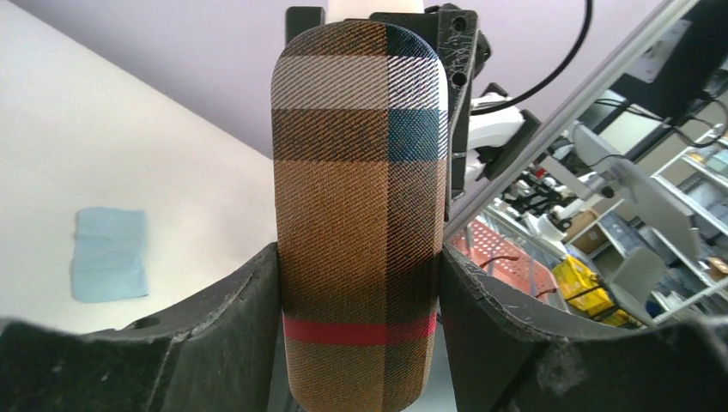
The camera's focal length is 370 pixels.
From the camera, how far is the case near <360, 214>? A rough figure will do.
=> 5 in
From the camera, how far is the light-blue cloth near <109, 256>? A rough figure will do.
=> 17 in
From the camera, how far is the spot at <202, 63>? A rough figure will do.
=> 29 in
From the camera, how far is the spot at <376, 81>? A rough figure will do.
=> 5 in
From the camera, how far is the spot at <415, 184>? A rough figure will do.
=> 5 in
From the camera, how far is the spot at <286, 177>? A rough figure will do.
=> 5 in
